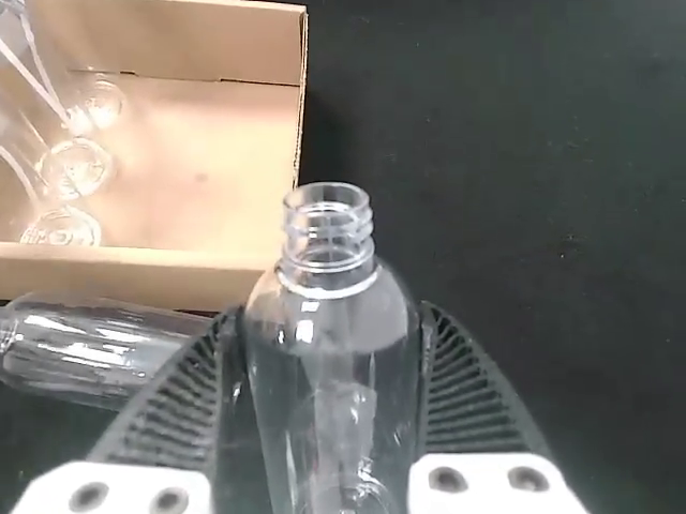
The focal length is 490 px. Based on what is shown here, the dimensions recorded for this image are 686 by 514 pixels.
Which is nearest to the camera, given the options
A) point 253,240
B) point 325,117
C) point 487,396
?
point 487,396

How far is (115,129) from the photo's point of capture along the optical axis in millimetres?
266

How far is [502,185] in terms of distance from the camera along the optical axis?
258 mm

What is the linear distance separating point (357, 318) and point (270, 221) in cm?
14.7

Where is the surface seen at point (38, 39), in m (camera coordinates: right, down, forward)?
(-0.162, -0.116, 0.263)

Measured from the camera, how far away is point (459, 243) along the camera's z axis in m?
0.243

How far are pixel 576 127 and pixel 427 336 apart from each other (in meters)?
0.217

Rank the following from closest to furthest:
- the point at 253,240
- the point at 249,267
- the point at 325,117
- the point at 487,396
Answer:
the point at 487,396
the point at 249,267
the point at 253,240
the point at 325,117

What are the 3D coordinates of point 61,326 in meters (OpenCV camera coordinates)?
(-0.107, 0.028, 0.189)

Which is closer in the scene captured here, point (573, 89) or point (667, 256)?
point (667, 256)

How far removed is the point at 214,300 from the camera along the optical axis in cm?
20.4

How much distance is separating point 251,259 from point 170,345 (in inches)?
1.72

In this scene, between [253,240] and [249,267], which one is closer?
[249,267]

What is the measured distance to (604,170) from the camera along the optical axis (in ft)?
0.866

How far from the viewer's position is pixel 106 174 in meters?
0.254

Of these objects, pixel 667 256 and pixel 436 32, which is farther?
pixel 436 32

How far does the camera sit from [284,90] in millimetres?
282

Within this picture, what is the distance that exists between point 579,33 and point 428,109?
0.120m

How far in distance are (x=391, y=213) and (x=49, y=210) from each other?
17.1 cm

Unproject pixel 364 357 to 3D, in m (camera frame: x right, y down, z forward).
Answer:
(0.006, 0.023, 0.106)

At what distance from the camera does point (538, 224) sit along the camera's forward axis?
24.9 centimetres

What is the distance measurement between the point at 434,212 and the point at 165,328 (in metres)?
0.141

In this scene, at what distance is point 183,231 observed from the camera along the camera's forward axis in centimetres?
24.0
